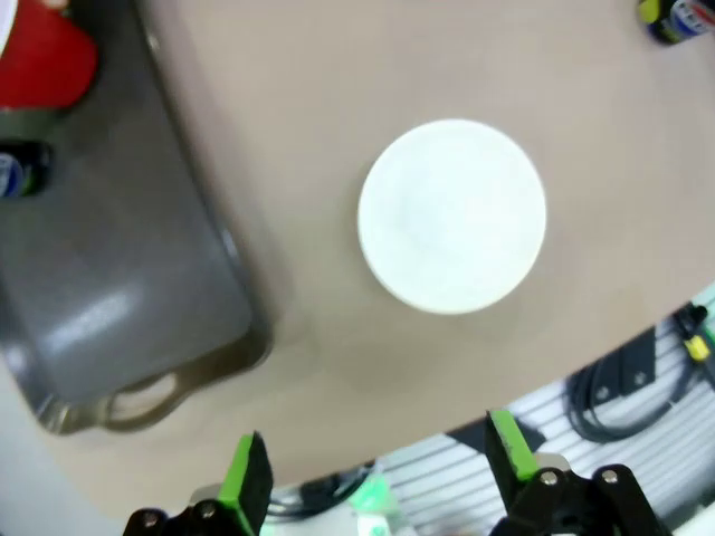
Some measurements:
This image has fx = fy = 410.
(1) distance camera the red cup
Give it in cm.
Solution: It's about 16.8 centimetres away.
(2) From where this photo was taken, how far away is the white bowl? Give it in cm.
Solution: It's 25.1 centimetres away.
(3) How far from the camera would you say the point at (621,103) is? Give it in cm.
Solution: Depth: 27.9 centimetres.
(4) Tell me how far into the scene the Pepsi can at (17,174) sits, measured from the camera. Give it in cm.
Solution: It's roughly 23.6 centimetres from the lens.
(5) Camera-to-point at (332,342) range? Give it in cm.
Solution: About 30.1 centimetres from the camera.
